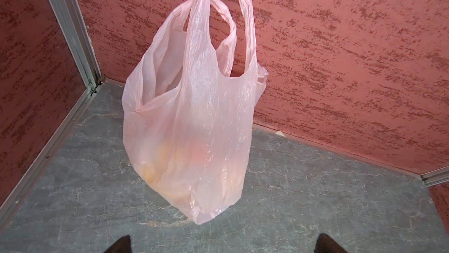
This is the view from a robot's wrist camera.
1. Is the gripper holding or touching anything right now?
No, nothing
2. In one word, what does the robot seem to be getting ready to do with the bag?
Grasping
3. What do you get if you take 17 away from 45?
Taking 17 away from 45 leaves 28.
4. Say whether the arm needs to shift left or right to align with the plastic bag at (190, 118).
Left.
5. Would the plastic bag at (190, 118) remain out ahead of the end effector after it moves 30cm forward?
No.
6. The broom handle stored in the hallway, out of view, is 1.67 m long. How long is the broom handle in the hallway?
The broom handle is 1.67 m long.
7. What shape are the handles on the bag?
Long, thin loops
